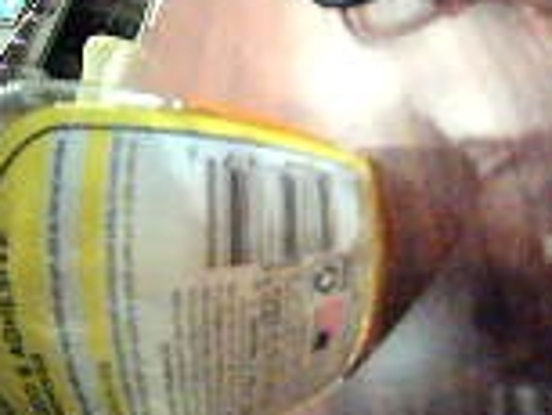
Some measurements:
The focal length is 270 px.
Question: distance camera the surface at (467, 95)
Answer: 0.063 meters.

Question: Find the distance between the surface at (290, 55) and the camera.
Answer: Looks like 0.127 meters.

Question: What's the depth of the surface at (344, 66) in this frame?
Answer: Looks like 0.100 meters.

